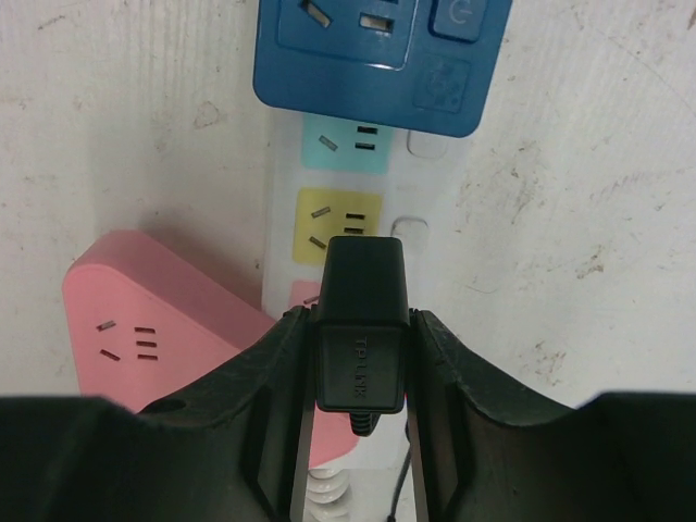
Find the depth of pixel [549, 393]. about 290 millimetres
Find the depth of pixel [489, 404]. about 74 millimetres
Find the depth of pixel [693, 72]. about 206 millimetres
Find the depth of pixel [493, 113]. about 209 millimetres
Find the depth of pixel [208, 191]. about 217 millimetres
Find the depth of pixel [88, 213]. about 217 millimetres
